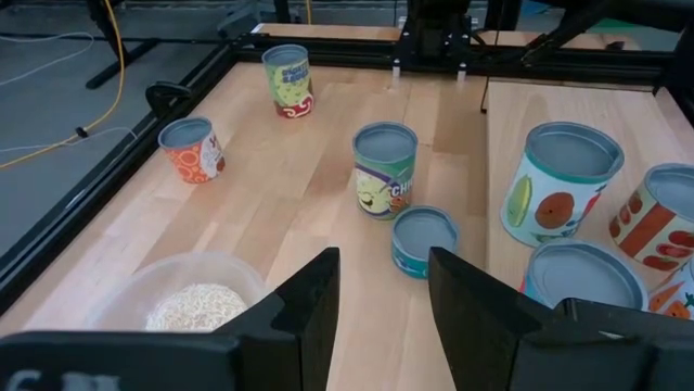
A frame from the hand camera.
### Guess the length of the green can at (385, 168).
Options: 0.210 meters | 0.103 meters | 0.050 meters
0.103 meters

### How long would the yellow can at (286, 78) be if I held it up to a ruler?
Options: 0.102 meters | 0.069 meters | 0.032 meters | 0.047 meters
0.102 meters

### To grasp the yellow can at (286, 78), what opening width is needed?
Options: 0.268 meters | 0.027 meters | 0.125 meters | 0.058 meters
0.058 meters

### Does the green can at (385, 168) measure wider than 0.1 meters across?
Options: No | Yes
No

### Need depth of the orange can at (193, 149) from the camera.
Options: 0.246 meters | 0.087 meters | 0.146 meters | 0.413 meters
0.413 meters

